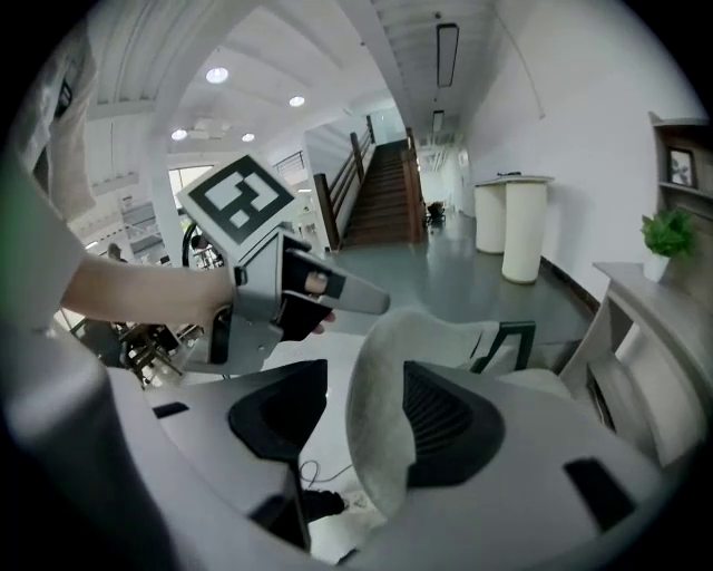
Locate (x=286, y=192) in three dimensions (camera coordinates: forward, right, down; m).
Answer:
(0.113, -0.059, -0.069)

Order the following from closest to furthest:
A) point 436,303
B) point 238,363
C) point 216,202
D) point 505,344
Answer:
1. point 216,202
2. point 238,363
3. point 505,344
4. point 436,303

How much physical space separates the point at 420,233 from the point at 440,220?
220.4 cm

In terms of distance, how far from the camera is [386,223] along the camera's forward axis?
2.787 meters

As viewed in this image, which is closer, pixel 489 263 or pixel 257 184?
pixel 257 184

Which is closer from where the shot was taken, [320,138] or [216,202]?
[216,202]

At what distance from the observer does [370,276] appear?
1.655 meters

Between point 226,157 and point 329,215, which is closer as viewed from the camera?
point 226,157

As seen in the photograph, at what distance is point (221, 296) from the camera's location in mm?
115

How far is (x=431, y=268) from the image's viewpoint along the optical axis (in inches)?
60.33

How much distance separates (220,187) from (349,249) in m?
2.721

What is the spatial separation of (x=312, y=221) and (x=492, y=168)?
307.5 cm

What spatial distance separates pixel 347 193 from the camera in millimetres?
3172

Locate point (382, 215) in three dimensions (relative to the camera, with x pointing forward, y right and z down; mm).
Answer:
(2910, 347, -1206)

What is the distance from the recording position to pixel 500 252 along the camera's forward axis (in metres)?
1.482

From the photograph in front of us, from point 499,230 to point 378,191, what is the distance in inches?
104.60

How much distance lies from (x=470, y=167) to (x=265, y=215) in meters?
4.475

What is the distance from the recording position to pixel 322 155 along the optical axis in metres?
2.486

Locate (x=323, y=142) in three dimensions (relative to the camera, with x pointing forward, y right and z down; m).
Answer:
(2.509, -0.737, -2.579)

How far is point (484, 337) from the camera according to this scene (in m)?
0.343

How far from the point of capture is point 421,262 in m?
1.700

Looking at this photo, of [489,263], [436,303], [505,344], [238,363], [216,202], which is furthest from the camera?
[489,263]

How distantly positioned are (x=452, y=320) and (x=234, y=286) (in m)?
0.993
